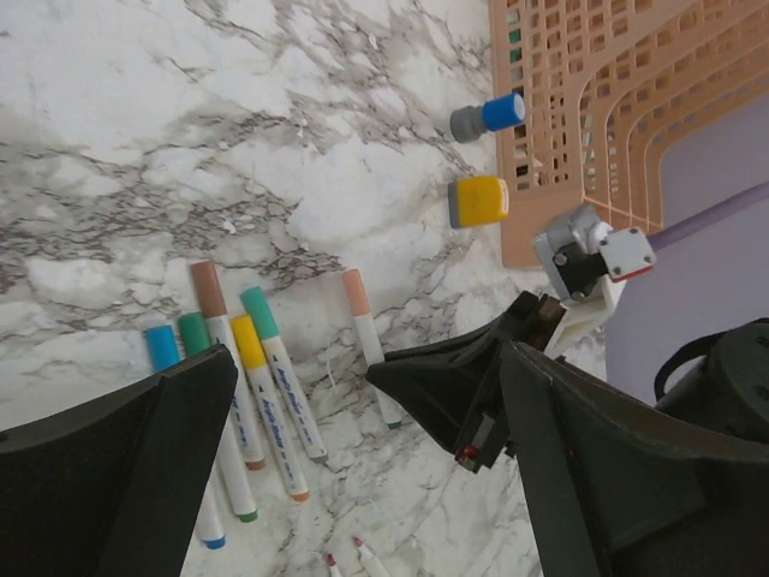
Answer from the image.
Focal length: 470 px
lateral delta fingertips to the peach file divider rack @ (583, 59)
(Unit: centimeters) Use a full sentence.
With respect to the gripper tips, the lateral displacement of the peach file divider rack @ (583, 59) is 19.8 centimeters to the right.

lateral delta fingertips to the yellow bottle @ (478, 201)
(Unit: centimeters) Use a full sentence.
With respect to the gripper tips, the lateral displacement of the yellow bottle @ (478, 201) is 8.9 centimeters to the right.

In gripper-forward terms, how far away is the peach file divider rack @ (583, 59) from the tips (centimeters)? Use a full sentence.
The forward distance from the fingertips along the tool axis to the peach file divider rack @ (583, 59) is 37.9 centimeters.

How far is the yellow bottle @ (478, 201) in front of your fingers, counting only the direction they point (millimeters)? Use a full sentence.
The approach depth from the fingertips to the yellow bottle @ (478, 201) is about 250 millimeters.

